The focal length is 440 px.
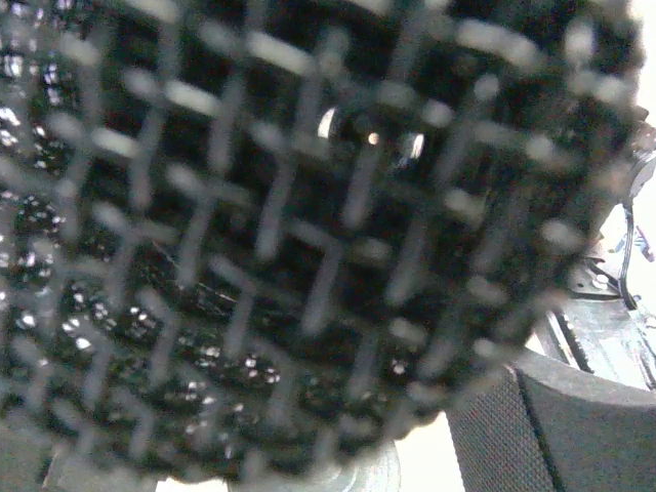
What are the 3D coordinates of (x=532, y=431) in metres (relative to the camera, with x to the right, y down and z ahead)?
(0.034, 0.030, 0.072)

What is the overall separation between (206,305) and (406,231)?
1.03 inches

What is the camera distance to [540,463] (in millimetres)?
70

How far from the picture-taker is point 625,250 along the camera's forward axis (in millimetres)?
481

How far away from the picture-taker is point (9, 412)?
0.055 m

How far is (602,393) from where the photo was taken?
7.0 cm

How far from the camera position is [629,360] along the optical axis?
0.372 m

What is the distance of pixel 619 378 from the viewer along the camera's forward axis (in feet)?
1.172

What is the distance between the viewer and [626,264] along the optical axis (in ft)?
1.519

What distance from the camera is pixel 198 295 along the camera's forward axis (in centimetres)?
5.3

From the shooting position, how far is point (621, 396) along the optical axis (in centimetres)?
6.8

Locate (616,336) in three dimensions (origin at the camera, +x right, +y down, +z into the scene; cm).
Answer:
(25.4, 8.0, 39.1)

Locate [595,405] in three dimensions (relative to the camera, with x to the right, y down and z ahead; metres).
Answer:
(0.035, 0.021, 0.058)
